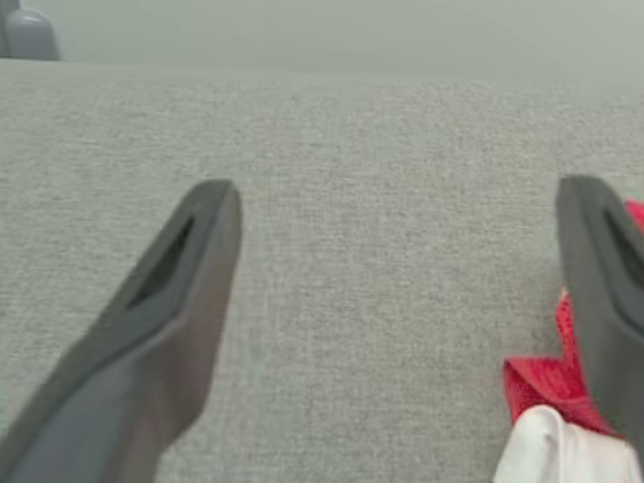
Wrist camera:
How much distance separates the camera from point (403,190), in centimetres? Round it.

Estimated at 33 cm.

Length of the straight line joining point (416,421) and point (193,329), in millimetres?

174 mm or so.

